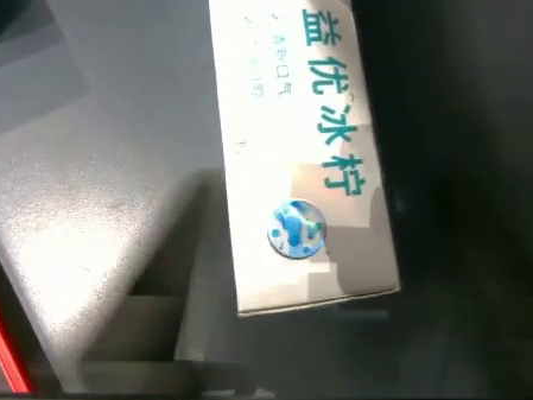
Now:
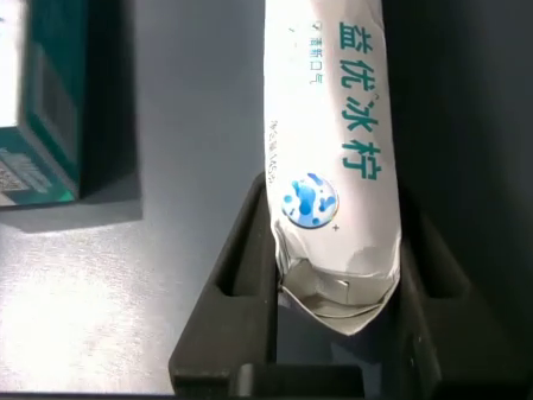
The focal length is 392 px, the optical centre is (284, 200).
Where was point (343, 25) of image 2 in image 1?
moved
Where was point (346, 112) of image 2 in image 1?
moved
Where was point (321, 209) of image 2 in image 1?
moved
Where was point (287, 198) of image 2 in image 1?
moved
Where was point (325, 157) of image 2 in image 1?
moved
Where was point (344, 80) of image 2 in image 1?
moved
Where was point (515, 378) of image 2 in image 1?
on the gripper
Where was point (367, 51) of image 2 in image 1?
moved
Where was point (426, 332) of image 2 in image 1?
on the gripper
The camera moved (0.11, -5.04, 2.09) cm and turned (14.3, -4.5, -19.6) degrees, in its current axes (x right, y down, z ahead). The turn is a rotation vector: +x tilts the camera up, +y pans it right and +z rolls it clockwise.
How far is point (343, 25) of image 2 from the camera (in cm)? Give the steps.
Same point in image 1: it moved, so can't triangulate
Depth: about 10.6 cm
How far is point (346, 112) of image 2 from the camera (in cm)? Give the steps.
Same point in image 1: it moved, so can't triangulate
Depth: about 10.0 cm
